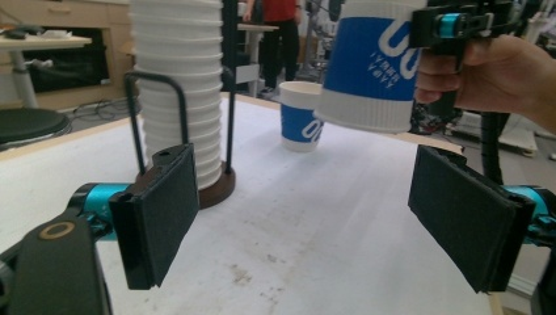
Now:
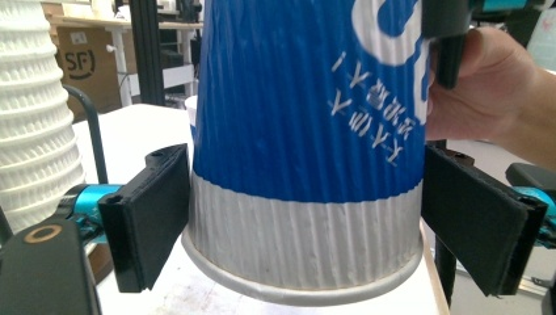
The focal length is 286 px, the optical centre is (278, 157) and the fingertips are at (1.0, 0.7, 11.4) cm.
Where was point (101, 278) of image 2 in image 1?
[225, 197]
